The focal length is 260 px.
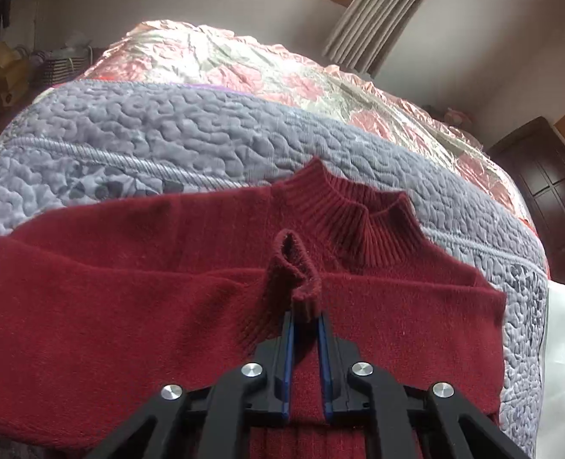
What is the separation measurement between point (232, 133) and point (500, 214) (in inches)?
17.66

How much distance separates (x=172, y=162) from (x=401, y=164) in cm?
27.4

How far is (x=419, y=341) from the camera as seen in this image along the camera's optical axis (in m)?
0.220

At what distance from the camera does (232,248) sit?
0.696ft

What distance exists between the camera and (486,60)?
1113 millimetres

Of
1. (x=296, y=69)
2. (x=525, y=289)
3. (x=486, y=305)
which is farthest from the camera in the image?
(x=296, y=69)

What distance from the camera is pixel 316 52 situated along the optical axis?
1378 mm

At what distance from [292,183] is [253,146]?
2.52 inches

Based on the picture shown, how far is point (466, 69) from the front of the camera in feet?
4.044

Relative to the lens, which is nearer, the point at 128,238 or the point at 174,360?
the point at 174,360

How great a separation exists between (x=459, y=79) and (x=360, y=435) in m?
2.057

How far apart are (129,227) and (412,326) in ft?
0.908

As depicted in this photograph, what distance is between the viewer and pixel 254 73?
806 mm

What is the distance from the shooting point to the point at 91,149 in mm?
212

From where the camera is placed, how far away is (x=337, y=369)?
0.245 ft

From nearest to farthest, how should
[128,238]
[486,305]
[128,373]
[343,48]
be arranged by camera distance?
[128,373] → [128,238] → [486,305] → [343,48]

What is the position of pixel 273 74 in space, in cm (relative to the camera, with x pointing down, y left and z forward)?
(-56.8, 4.3, 84.3)

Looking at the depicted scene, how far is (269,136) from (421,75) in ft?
5.611

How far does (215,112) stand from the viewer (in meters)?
0.285

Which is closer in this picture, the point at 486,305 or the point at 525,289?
the point at 486,305

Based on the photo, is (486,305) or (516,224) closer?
(486,305)

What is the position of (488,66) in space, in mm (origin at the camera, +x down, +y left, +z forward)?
(-1216, -1404, 1151)

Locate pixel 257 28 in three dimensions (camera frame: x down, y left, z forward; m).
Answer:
(-1.241, 0.187, 1.262)
